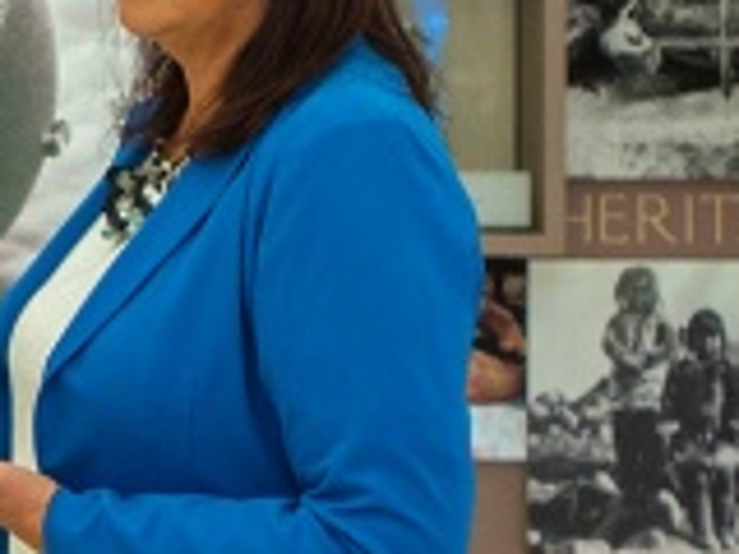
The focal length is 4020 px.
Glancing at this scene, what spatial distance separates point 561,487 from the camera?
5160 millimetres

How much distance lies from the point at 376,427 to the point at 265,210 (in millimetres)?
164

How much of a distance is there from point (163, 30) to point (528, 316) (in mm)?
2312

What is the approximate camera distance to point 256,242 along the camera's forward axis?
269 cm

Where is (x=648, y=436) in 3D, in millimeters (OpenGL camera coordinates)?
(344, -200, -5163)

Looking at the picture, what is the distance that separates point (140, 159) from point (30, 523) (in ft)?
1.08

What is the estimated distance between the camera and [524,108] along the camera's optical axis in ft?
16.3

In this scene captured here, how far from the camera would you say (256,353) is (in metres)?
2.72

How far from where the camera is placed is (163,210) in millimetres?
2818

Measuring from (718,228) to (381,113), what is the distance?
250 cm

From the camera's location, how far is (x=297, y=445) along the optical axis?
2.66 metres

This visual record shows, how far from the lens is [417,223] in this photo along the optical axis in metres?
2.68

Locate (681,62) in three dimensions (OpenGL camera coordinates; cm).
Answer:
(38, 27, -513)

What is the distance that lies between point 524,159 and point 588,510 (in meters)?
0.49

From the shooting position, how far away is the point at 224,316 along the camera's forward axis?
8.90ft

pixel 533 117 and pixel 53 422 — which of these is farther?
pixel 533 117

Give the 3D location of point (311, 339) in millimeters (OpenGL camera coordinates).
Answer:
(-37, -40, -2645)

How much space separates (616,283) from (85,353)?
2381mm

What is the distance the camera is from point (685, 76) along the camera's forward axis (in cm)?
513
